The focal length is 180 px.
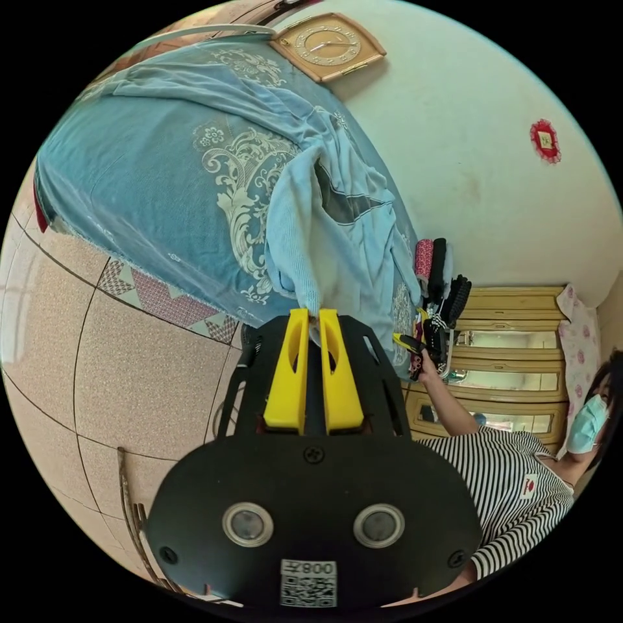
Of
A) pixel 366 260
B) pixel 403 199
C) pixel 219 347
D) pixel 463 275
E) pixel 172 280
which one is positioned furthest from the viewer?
pixel 463 275

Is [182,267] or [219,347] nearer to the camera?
[182,267]

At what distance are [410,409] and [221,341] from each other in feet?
6.649

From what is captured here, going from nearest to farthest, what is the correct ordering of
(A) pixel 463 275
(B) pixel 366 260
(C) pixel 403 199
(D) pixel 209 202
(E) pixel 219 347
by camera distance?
(D) pixel 209 202 → (B) pixel 366 260 → (E) pixel 219 347 → (C) pixel 403 199 → (A) pixel 463 275

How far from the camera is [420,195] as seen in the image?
100.7 cm

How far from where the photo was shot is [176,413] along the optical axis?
2.182 ft

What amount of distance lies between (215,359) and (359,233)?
2.831 ft

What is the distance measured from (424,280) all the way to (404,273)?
14.09 inches

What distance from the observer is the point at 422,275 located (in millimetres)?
1158

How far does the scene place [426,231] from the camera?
4.239 feet

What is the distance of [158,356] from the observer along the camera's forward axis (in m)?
0.625

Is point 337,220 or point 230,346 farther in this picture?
point 230,346

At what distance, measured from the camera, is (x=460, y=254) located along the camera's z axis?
1.340 meters

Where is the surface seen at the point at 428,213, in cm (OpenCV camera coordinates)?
(90.2, -81.3, 112.3)

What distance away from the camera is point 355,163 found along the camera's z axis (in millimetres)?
575

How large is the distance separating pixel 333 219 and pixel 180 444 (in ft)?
4.071

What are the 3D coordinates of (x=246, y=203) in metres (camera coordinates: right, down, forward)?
(-0.126, -0.214, 0.289)

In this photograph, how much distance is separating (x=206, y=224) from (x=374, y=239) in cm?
58.4

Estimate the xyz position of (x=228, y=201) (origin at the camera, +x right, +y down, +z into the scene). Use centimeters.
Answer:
(-15.1, -20.3, 26.0)

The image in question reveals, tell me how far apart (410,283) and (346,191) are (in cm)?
73.1

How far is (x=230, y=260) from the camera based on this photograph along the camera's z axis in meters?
0.288

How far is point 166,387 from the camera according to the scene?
0.644 meters

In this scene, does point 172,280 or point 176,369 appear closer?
point 172,280
